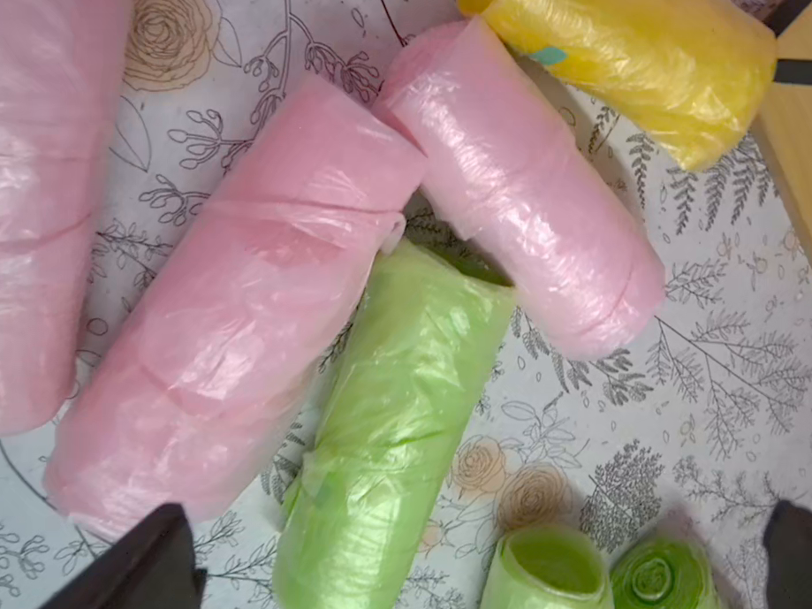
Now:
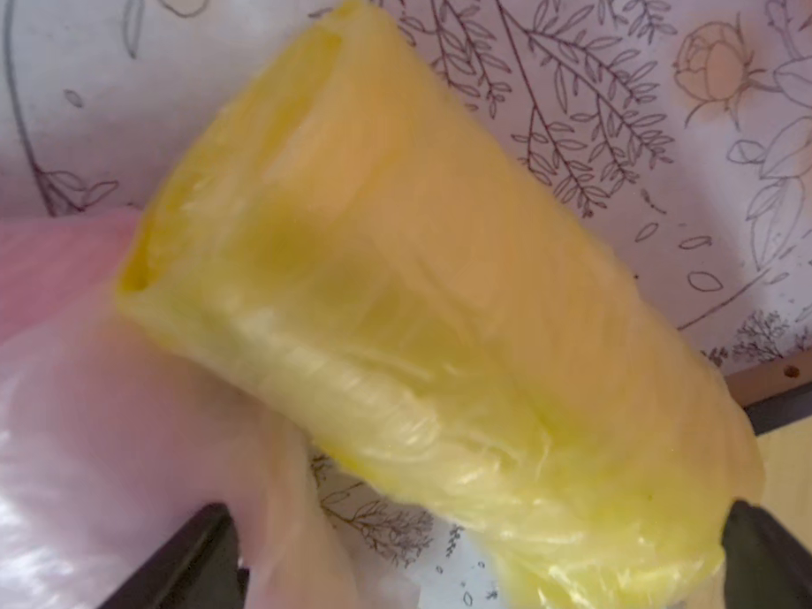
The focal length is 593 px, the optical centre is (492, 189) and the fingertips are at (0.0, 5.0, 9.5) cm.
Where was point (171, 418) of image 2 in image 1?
[507, 73]
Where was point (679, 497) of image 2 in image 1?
[745, 51]
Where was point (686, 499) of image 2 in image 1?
[750, 52]
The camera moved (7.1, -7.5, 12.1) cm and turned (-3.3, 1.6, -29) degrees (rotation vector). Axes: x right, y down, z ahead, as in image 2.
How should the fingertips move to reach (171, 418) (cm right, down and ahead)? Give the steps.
Match in image 1: (507, 73)
Lens distortion: small
Corrected for the turn = (507, 73) rotated by (3.3, -1.6, 29) degrees = (555, 57)
Parallax in x = 555 - 171 = 384 px
Pixels from centre = 555 - 492 = 63 px
Depth = (focal length * move right - pixels from centre * move ahead) / parallax = (593 * 7.1 - 63 * 12.1) / 384 = (4210.3 - 762.3) / 384 = 3448 / 384 = 9.0 cm
Right of the camera ~ -4.8 cm
Down from the camera ~ 3.2 cm
From the fingertips = (right, down, depth) - fingertips = (-4.8, 3.2, 9.0) - (0.0, 5.0, 9.5) = (-4.8, -1.8, -0.5) cm
Between the fingers? no
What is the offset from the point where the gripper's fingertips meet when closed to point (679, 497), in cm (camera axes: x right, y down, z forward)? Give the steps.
Match in image 1: (745, 51)
Lens distortion: small, but non-square pixels can throw off triangulation
Depth ~ 11.6 cm
Right of the camera ~ 3.7 cm
Down from the camera ~ 5.6 cm
From the fingertips = (right, down, depth) - fingertips = (3.7, 5.6, 11.6) - (0.0, 5.0, 9.5) = (3.7, 0.6, 2.1) cm
Between the fingers? no
